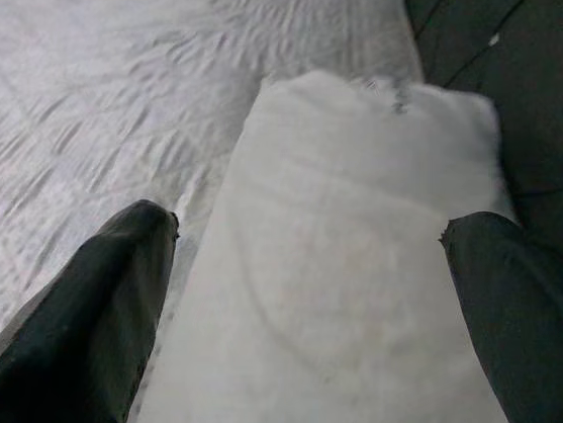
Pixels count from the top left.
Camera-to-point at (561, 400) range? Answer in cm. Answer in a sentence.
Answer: Relative to the camera, the point at (561, 400) sits at a depth of 6.5 centimeters.
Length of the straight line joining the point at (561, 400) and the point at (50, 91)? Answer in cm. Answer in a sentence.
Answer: The real-world distance between the point at (561, 400) and the point at (50, 91) is approximately 83.0 centimeters.
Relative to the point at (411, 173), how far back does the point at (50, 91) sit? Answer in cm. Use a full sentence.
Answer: The depth of the point at (50, 91) minus the depth of the point at (411, 173) comes out to 34.4 centimeters.
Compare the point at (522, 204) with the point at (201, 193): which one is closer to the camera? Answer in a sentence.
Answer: Looking at the point at (522, 204) and the point at (201, 193), the camera sits closer to the point at (522, 204).
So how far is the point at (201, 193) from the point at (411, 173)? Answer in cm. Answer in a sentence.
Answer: Between the point at (201, 193) and the point at (411, 173), the distance is 31.2 centimeters.
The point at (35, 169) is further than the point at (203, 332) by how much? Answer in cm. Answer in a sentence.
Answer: The offset in depth of the point at (35, 169) relative to the point at (203, 332) is 27.4 centimeters.
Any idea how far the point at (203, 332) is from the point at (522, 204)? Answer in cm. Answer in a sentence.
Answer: The straight-line distance between the point at (203, 332) and the point at (522, 204) is 34.7 centimeters.
